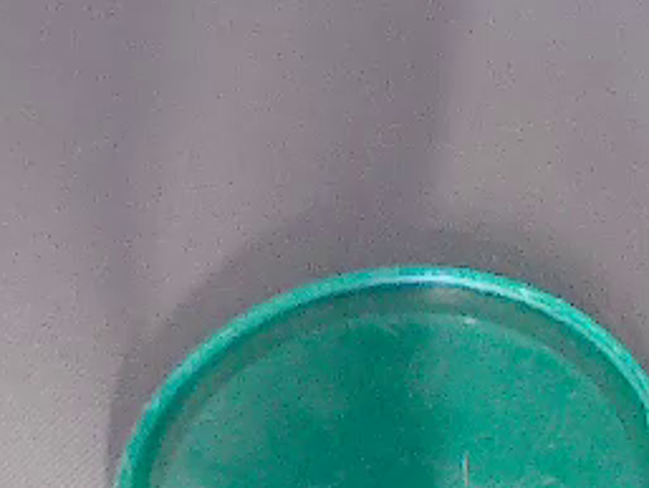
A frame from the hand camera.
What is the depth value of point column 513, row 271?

9.4 centimetres

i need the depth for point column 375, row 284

8.9 centimetres

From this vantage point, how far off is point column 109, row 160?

9.7 centimetres

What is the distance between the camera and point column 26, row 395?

9.7 centimetres

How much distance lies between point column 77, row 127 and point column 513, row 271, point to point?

6.5 centimetres

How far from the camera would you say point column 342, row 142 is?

9.6 centimetres

